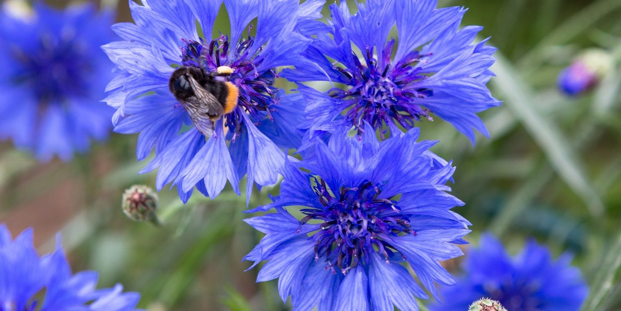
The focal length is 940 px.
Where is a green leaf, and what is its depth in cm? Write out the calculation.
Position in the image: (545, 133)
Endpoints: (495, 55), (601, 214)
Apparent span = √((601 - 495)² + (214 - 55)²) = 191 px
Real span ≈ 4.7 cm
Depth = focal length × real span / apparent span = 940 × 4.7 / 191 = 23.1 cm
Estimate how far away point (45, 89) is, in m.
0.316
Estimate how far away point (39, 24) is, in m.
0.301
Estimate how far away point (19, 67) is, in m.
0.308
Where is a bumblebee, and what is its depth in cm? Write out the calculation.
Position in the image: (203, 95)
Endpoints: (175, 69), (225, 113)
Apparent span = √((225 - 175)² + (113 - 69)²) = 67 px
Real span ≈ 1.2 cm
Depth = focal length × real span / apparent span = 940 × 1.2 / 67 = 16.8 cm
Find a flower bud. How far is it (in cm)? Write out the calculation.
Position in the image: (585, 71)
Endpoints: (561, 90), (609, 53)
Apparent span = √((609 - 561)² + (90 - 53)²) = 61 px
Real span ≈ 1.6 cm
Depth = focal length × real span / apparent span = 940 × 1.6 / 61 = 24.7 cm
